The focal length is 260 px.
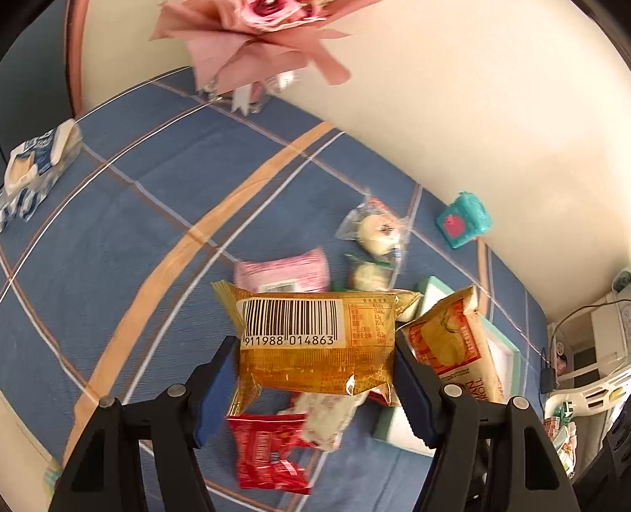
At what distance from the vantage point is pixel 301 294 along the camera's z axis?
11.5cm

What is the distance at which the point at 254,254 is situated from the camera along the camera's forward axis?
27.8cm

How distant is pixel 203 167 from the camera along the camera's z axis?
1.019 feet

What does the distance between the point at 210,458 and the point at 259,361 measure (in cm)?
16.5

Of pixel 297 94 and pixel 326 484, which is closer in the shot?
pixel 326 484

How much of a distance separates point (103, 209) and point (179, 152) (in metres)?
0.137

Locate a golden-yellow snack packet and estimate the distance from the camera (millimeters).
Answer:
[317, 347], 101 millimeters

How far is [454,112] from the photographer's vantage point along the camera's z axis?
1.279ft

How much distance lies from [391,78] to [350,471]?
625 mm

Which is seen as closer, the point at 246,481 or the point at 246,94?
the point at 246,481

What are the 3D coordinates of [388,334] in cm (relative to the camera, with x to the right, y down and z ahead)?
(3.3, 3.4, 10.5)

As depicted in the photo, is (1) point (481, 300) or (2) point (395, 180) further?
(2) point (395, 180)

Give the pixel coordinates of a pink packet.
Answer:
(284,272)

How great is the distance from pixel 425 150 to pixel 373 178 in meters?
0.165

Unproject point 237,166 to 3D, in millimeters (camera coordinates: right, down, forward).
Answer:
(-109, -128, 332)

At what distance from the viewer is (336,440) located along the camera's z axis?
0.185m

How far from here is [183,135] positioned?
328mm

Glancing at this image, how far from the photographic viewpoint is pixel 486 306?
39.3 centimetres

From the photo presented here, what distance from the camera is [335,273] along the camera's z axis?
30.5 cm

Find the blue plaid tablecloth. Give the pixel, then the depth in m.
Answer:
[106,223], 0.222 m
